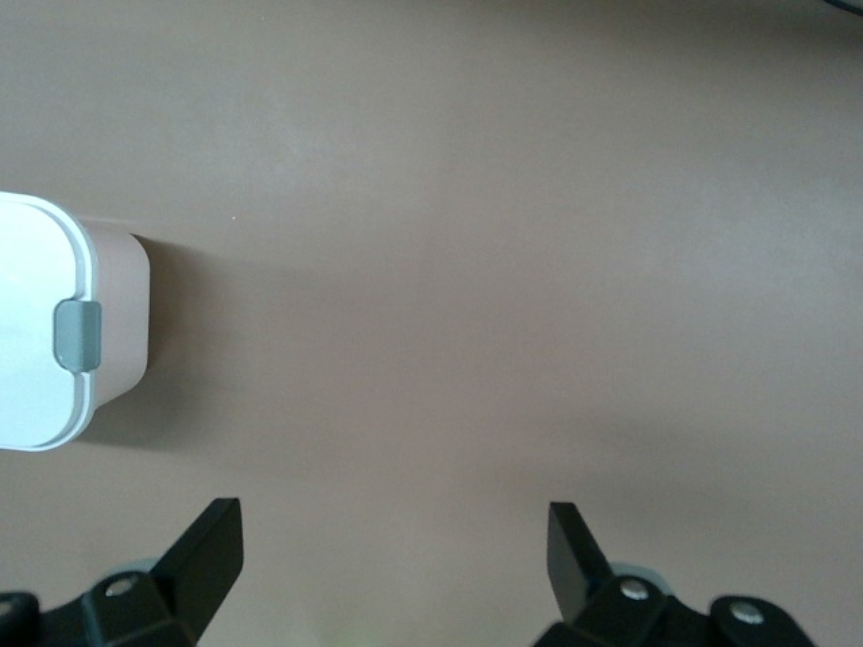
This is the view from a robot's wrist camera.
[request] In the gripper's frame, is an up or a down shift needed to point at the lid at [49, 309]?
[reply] up
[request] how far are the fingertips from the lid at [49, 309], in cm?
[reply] 44.9
